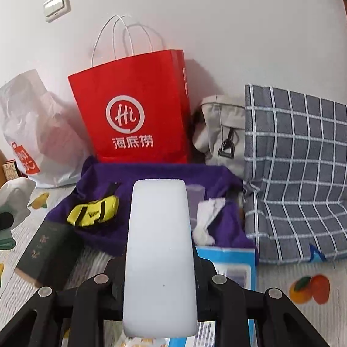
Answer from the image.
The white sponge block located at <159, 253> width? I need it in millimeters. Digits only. 31
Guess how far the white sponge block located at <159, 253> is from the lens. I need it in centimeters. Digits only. 8.1
